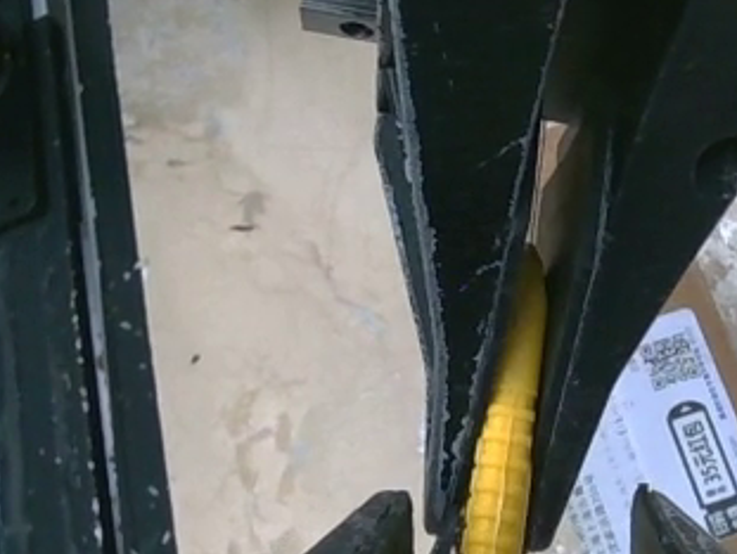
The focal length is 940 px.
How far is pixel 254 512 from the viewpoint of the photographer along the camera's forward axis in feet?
1.434

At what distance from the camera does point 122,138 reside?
21.77 inches

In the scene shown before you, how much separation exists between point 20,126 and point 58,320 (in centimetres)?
12.0

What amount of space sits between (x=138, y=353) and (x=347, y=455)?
0.446 ft

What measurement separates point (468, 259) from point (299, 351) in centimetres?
33.1

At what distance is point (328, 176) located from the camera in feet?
1.573

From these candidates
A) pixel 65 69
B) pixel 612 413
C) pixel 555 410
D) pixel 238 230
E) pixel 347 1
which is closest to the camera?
pixel 555 410

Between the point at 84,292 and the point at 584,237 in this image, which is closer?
the point at 584,237

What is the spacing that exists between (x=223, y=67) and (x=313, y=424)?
0.210 metres

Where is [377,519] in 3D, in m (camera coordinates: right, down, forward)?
(0.001, 0.033, 0.126)

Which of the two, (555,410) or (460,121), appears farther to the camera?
(555,410)

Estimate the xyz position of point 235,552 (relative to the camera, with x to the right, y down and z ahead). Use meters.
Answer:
(-0.061, 0.128, 0.435)

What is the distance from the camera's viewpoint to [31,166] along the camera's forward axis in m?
0.559

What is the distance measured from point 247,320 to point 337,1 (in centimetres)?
31.8

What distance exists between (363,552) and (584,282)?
4.8cm

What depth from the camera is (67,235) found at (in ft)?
1.778

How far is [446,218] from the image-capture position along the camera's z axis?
0.408 feet

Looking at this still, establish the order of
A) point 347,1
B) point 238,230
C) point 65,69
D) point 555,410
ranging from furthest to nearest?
point 65,69, point 238,230, point 347,1, point 555,410

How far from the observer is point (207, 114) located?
20.82 inches

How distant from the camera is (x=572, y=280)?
13.1cm

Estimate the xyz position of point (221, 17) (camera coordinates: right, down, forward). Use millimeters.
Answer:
(-77, -139, 547)

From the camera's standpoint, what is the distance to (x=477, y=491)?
14.1 centimetres

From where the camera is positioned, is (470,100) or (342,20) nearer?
(470,100)
